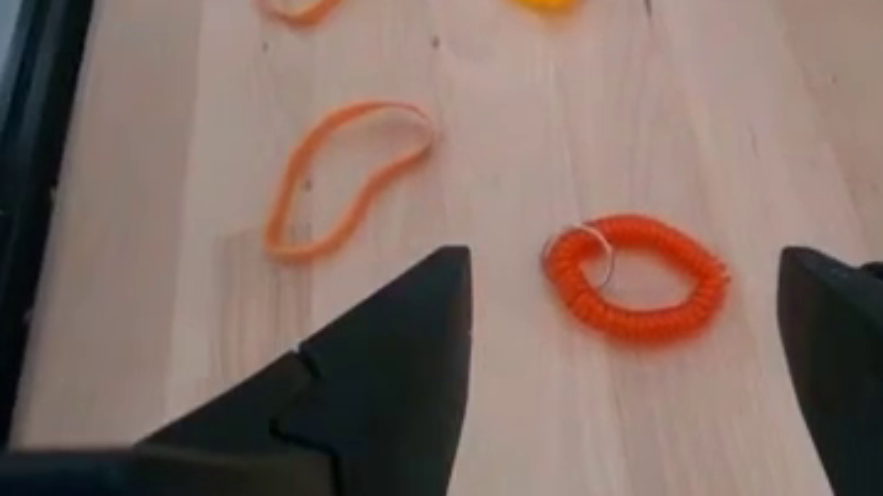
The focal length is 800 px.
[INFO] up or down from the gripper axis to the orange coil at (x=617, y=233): down
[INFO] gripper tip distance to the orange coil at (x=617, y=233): 162 mm
